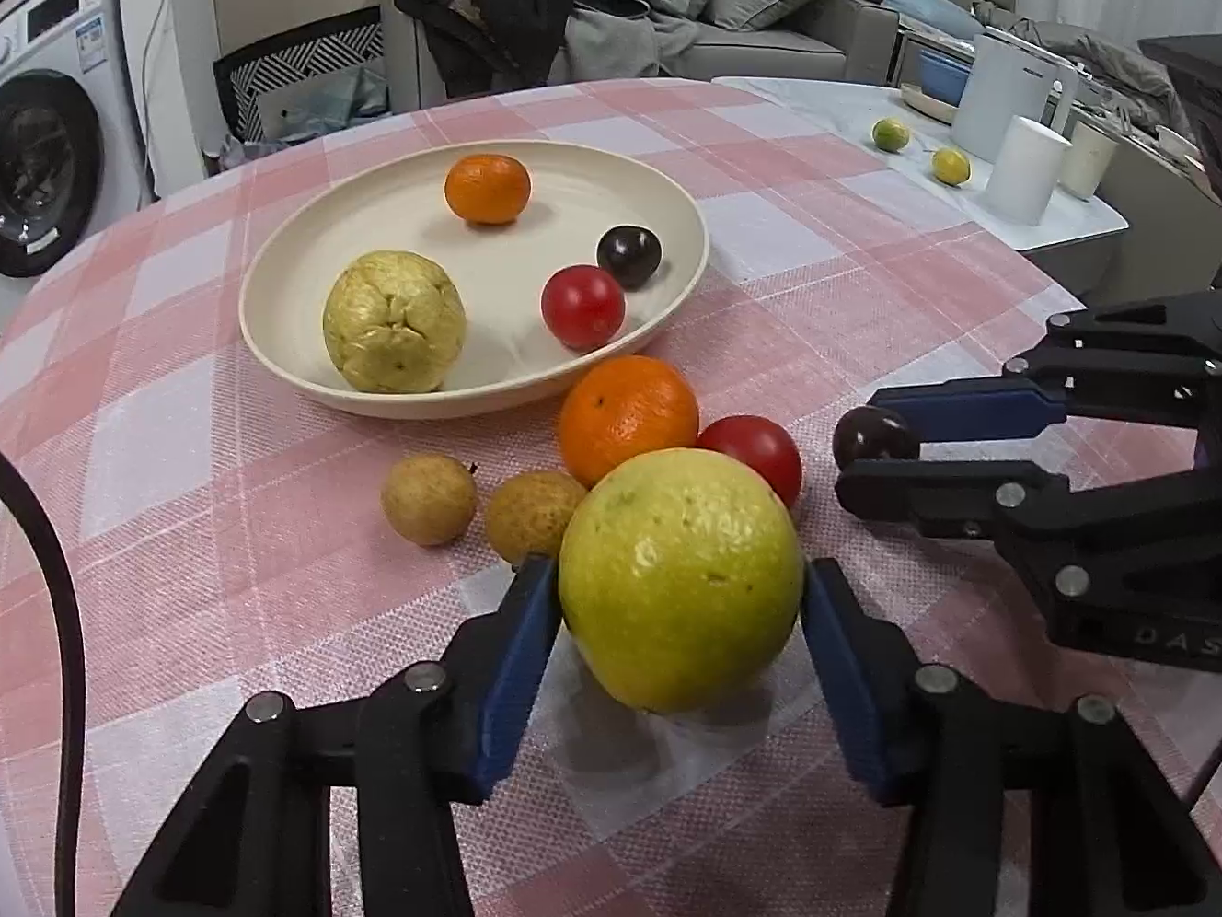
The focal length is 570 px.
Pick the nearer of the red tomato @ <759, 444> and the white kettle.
the red tomato
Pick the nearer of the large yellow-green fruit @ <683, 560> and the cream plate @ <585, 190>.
the large yellow-green fruit
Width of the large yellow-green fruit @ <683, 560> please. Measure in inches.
around 1.9 in
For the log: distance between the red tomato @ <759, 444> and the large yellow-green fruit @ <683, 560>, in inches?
around 2.3 in
